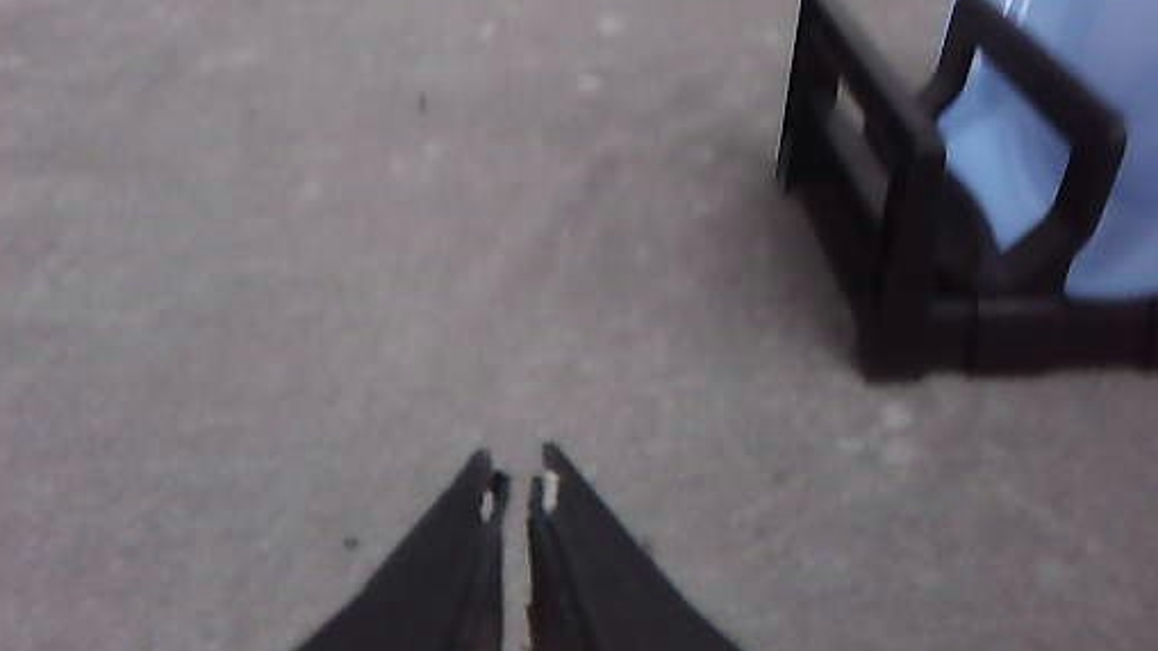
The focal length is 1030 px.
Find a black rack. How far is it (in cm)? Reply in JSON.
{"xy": [945, 299], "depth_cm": 30.0}
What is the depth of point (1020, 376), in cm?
30.2
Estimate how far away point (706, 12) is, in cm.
54.8
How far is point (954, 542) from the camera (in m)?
0.254
